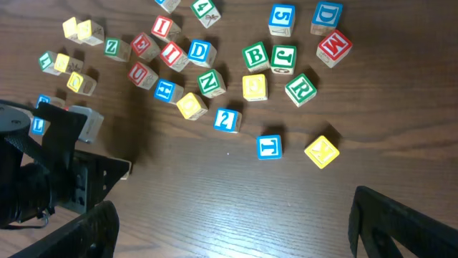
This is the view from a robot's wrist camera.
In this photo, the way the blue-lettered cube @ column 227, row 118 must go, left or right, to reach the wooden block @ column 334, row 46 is right.
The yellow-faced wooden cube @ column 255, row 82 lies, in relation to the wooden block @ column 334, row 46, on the left side of it in the image.
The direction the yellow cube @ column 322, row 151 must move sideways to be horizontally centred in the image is left.
